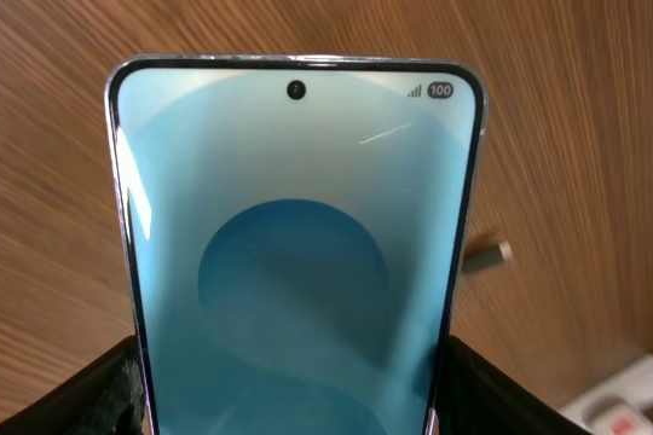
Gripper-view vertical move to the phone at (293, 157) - up
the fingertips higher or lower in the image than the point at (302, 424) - higher
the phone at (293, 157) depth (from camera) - 74mm
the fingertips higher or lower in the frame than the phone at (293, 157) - lower
